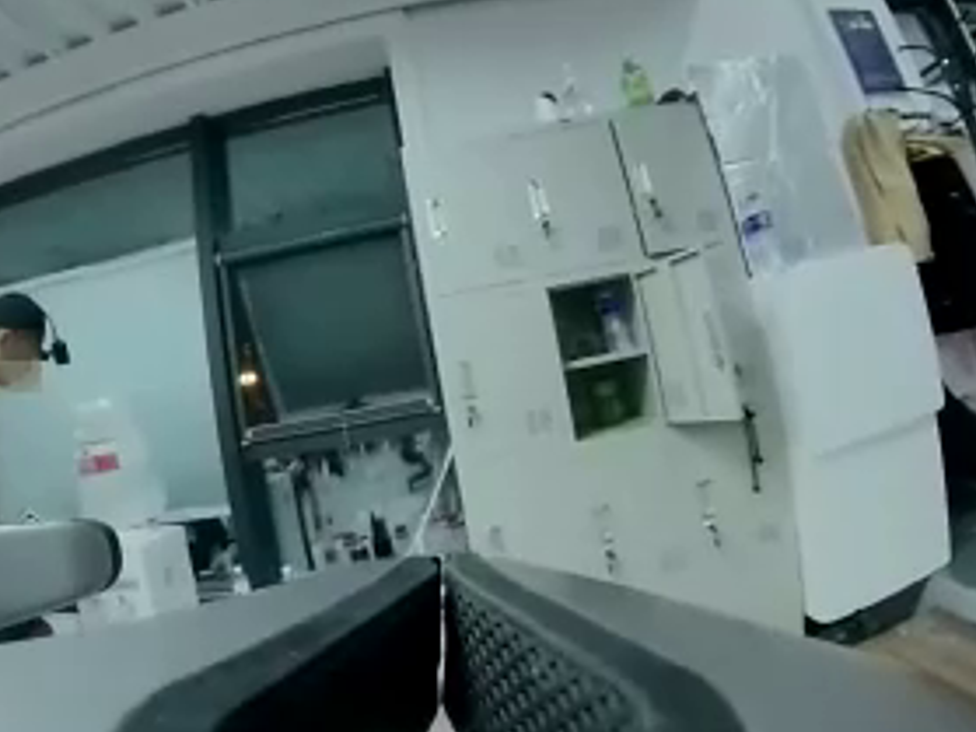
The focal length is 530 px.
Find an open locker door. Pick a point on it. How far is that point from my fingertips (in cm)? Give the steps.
Where the fingertips would meet: pixel (407, 547), depth ~ 10.7 cm
Open locker door: pixel (690, 337), depth ~ 122.5 cm
Ahead = object depth - fingertip depth = 122.5 - 10.7 = 111.8 cm
Right of the fingertips ~ 62.2 cm
Down from the fingertips ~ 4.3 cm
Straight-line distance = sqrt(ahead**2 + right**2 + down**2) = sqrt(111.8**2 + 62.2**2 + 4.3**2) = 128.0 cm
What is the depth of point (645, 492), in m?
1.293
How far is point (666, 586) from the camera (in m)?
1.247
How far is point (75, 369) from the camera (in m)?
2.239
